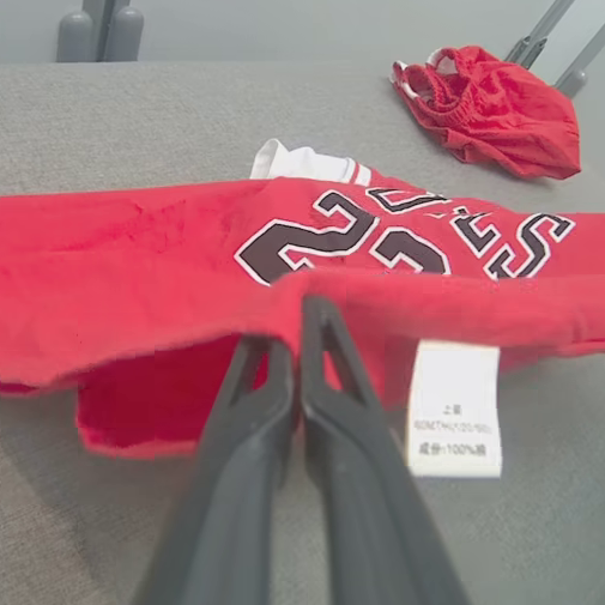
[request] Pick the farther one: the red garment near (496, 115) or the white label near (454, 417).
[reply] the red garment
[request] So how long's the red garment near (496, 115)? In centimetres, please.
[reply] 19.8 centimetres
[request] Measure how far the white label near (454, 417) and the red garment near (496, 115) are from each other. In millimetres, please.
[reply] 487 millimetres
